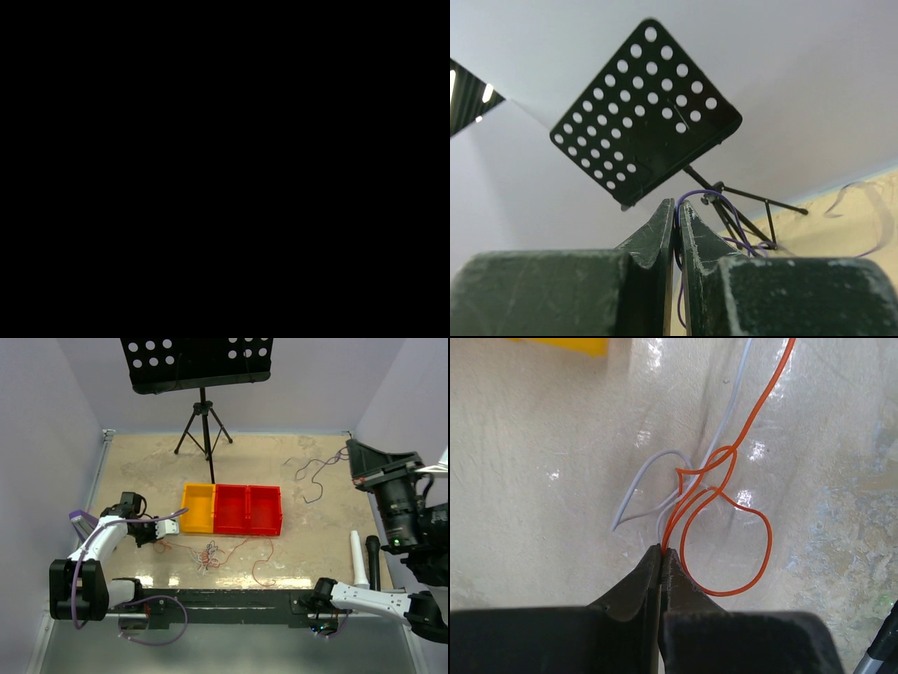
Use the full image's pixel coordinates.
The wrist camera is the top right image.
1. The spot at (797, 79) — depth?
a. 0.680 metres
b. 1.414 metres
a
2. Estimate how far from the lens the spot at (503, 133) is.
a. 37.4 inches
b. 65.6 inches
a
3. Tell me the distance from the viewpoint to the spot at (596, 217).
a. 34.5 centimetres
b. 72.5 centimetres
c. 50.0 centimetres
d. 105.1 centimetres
d
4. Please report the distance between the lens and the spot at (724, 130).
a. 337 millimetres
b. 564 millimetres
b
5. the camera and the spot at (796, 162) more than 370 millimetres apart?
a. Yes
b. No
a
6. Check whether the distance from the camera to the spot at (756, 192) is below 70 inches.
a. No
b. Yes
b
